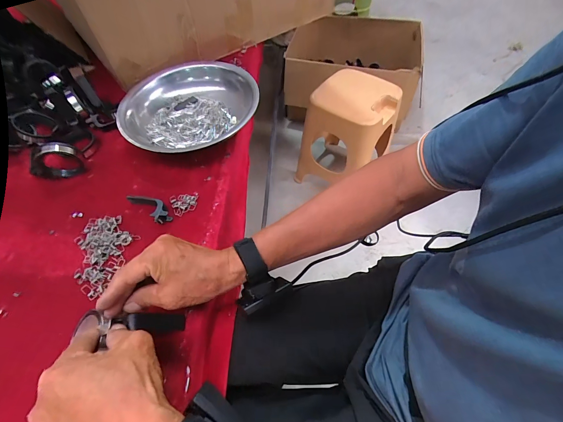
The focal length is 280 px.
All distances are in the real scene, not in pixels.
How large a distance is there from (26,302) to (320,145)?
3.599ft

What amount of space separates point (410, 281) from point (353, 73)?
0.74 metres

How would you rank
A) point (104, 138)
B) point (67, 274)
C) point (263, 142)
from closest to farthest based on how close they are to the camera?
point (67, 274)
point (104, 138)
point (263, 142)

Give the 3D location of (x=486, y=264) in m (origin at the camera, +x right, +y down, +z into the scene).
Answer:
(0.183, 0.048, 0.248)

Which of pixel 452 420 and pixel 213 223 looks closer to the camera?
pixel 452 420

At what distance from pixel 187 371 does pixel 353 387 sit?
227mm

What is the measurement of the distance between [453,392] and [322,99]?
0.79 m

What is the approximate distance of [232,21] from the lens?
57.6 centimetres

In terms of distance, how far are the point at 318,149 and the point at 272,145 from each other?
0.22 meters

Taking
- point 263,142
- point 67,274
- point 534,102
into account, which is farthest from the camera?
point 263,142

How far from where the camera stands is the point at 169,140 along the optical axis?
1.695 ft

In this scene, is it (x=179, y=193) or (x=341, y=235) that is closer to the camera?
(x=341, y=235)

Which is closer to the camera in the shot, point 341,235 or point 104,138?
point 341,235

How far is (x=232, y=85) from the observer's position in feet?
1.78

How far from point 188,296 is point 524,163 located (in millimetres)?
337

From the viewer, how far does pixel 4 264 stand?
0.42 m

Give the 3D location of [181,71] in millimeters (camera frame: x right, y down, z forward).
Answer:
(-197, -274, 548)

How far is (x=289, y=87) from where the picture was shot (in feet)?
3.48

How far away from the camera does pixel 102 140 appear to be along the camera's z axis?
0.54 meters

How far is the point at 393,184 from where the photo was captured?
0.34 m

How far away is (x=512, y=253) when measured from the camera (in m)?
0.23

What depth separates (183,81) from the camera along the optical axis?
54.8cm

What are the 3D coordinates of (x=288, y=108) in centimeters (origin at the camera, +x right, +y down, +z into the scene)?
(2.7, -43.1, 116.4)
